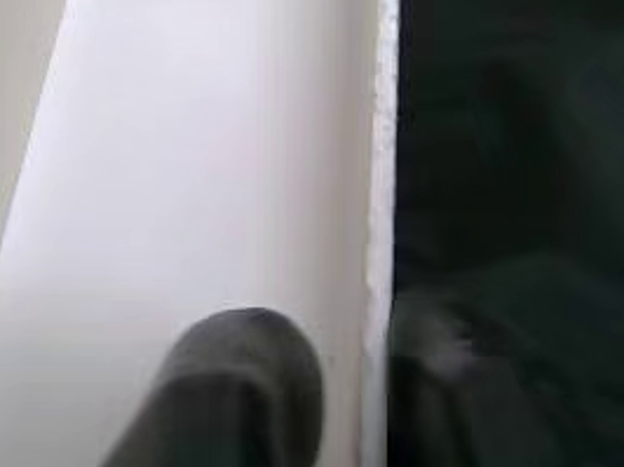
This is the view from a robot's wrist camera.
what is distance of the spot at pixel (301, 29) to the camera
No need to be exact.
About 7 inches.
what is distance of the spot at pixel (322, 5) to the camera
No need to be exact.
About 7 inches.
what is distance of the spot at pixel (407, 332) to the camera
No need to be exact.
About 3 inches.
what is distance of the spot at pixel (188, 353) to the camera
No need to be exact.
About 3 inches.
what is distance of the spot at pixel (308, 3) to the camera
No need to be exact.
About 7 inches.
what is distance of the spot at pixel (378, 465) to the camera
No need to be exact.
About 3 inches.
